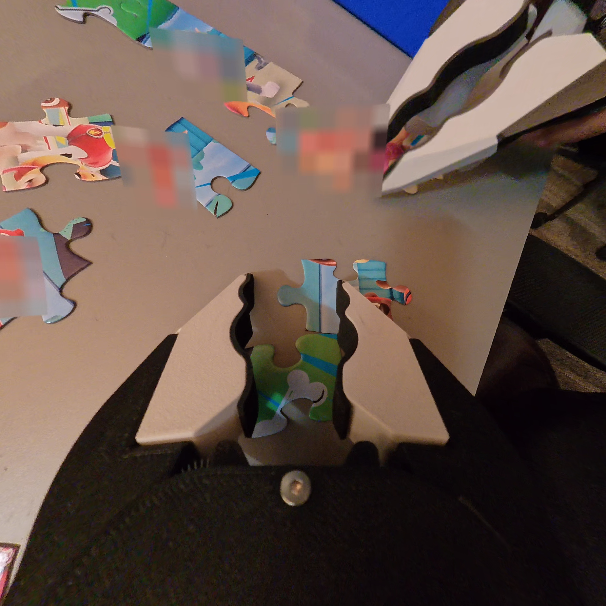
Is point (148, 301) or point (240, 236) the nearer one?
Going with point (148, 301).
Q: distance between point (588, 528) and the grey-beige counter seen at (117, 357)?
Estimated: 26.7 cm.
Which is at less depth: the grey-beige counter seen at (117, 357) or point (92, 436)?
Point (92, 436), by the look of it.
Between point (459, 263) and point (47, 424), what's the distance?
Roughly 25.0 cm.
Say the depth of point (459, 263).
Maybe 18.8 cm.
Camera-to-point (263, 95) range?
Point (263, 95) sits about 18.9 cm away.
